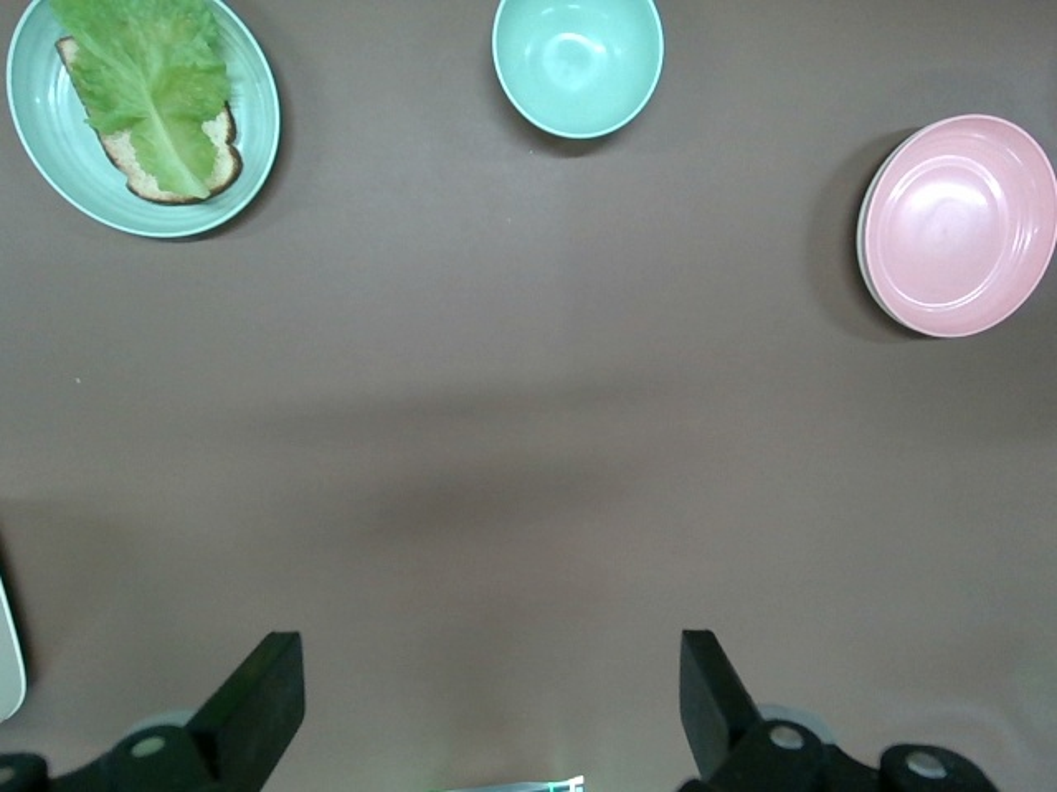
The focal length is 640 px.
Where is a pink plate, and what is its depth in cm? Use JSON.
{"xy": [962, 225], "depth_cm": 60.6}
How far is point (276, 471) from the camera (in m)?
0.597
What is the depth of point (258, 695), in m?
0.126
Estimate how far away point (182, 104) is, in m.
0.500
